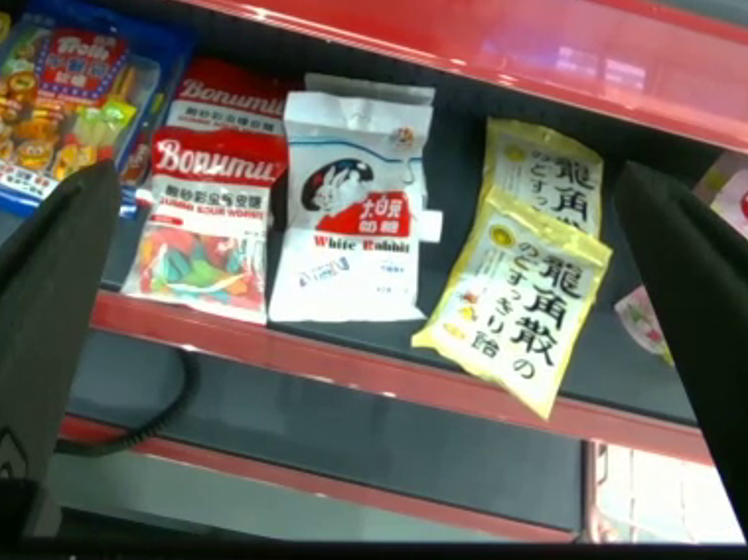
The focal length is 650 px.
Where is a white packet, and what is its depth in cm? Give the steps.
Location: (346, 280)
Opposite edges: (345, 319), (355, 99)
Span in the image = sqrt((355 - 345)^2 + (319 - 99)^2) = 220 px
Actual span ≈ 21.4 cm
Distance = focal length * actual span / span in the image = 650 * 21.4 / 220 = 63.2 cm
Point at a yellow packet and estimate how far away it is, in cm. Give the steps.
Location: (518, 300)
Opposite edges: (455, 269), (580, 332)
Span in the image = sqrt((580 - 455)^2 + (332 - 269)^2) = 140 px
Actual span ≈ 12.9 cm
Distance = focal length * actual span / span in the image = 650 * 12.9 / 140 = 59.9 cm
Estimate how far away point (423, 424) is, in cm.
94.2
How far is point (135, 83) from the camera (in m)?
0.635
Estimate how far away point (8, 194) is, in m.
0.562
